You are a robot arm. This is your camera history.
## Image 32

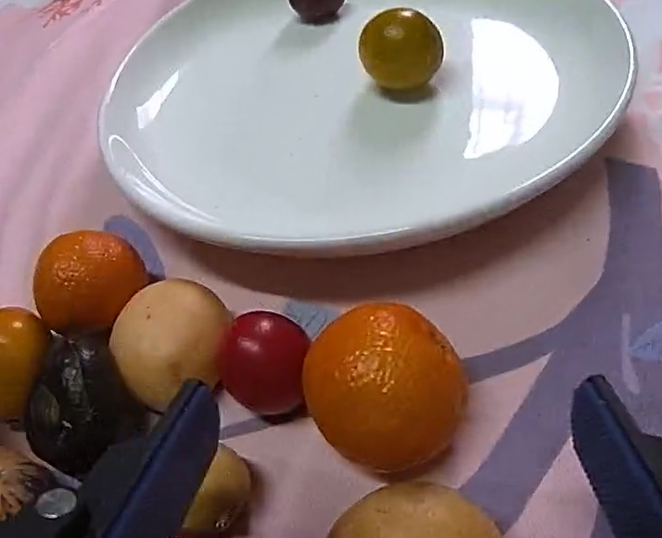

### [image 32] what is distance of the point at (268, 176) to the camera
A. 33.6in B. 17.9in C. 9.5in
C

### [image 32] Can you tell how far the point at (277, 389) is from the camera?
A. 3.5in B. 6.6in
B

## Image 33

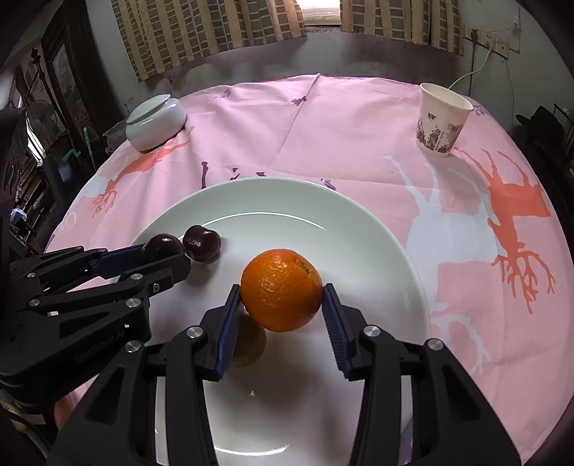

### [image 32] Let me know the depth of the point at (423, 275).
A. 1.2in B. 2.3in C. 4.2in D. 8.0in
D

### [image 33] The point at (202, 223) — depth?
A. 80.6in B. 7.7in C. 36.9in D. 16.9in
B

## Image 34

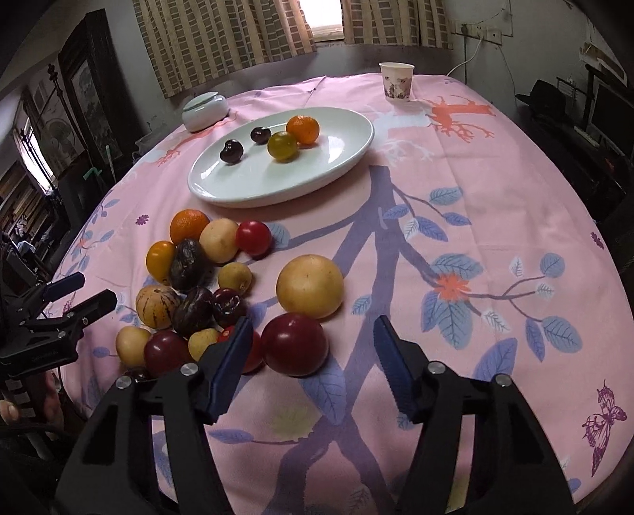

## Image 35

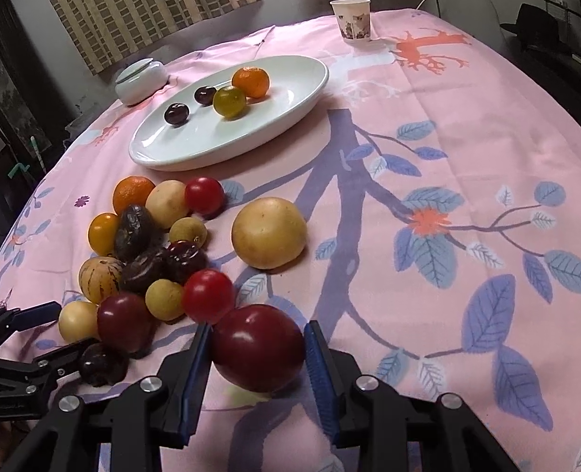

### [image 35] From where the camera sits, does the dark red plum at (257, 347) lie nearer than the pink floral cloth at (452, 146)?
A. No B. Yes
B

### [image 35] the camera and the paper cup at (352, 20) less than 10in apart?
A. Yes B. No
B

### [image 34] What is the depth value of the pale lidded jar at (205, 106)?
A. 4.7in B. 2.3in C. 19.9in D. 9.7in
C

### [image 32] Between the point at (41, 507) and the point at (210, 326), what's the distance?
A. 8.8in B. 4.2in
B

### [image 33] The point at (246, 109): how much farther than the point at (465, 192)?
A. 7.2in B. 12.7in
A

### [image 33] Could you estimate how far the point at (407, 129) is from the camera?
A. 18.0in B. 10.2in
B

